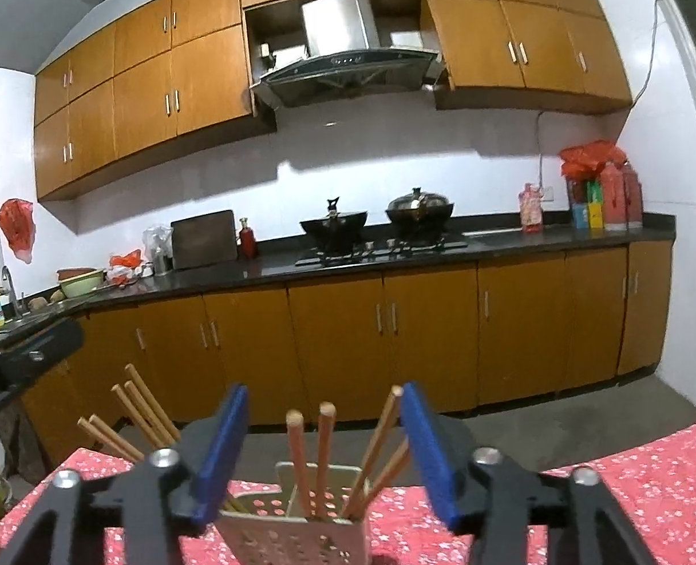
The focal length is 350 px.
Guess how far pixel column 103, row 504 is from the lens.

roughly 0.06 m

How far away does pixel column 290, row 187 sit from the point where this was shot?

roughly 1.87 m

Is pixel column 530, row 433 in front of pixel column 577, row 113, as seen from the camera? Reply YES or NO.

YES

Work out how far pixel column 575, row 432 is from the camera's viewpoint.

roughly 1.19 m

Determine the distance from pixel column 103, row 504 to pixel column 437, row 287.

roughly 1.36 m

